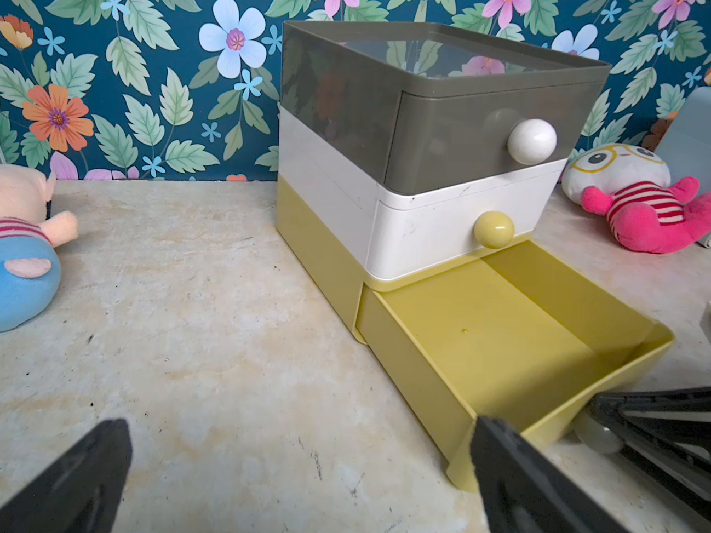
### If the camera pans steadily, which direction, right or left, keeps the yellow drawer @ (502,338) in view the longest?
Right

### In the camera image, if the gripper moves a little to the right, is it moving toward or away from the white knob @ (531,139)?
Toward

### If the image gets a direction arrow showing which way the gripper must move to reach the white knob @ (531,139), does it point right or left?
Right

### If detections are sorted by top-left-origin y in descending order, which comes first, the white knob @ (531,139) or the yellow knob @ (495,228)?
The yellow knob

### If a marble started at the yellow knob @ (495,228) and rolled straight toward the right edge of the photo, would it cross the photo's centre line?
No

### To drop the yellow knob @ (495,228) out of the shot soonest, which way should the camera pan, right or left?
Left

